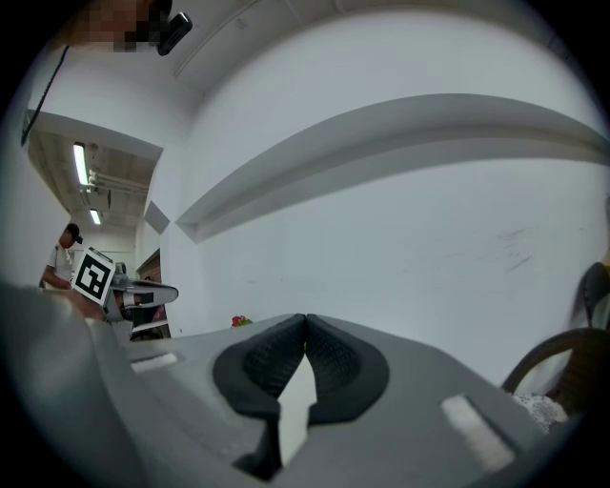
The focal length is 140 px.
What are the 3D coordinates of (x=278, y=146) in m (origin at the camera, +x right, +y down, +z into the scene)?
(-0.093, -0.317, 0.421)

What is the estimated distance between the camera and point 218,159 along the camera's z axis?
56.2 centimetres

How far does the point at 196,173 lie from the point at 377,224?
953 millimetres

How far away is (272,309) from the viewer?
0.568 meters

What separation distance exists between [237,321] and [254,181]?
612 millimetres

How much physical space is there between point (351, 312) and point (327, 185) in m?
0.450

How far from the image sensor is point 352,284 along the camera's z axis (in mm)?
443

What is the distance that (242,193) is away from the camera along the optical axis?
2.232 ft

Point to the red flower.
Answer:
(240,322)

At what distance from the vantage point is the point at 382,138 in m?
0.419

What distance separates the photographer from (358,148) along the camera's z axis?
1.505ft

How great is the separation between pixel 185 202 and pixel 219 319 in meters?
0.742

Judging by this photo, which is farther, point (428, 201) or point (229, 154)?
point (229, 154)

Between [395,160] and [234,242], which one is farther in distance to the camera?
[234,242]

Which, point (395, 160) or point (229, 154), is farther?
point (229, 154)

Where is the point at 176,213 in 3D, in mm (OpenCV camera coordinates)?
(-876, -190, 766)

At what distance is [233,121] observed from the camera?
556 mm

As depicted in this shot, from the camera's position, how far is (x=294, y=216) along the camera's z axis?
21.88 inches
